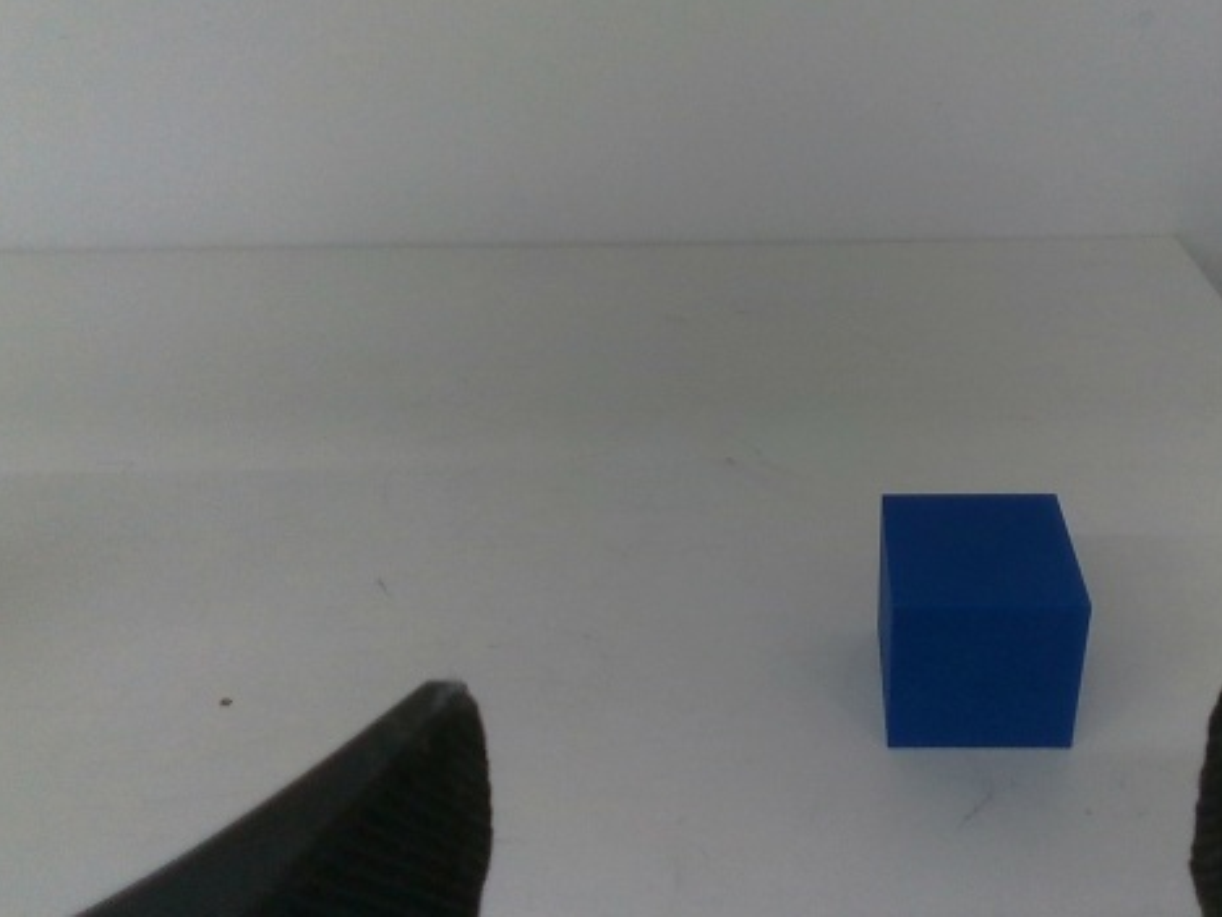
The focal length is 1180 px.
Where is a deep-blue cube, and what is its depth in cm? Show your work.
Pixel: (985, 604)
Opposite edges: (985, 495), (985, 745)
Apparent size = 745 − 495 = 250 px
Real size ≈ 6.8 cm
Distance = focal length × real size / apparent size = 1180 × 6.8 / 250 = 32.1 cm
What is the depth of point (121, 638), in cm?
36.8
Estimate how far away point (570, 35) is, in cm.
59.1
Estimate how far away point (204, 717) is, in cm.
33.8
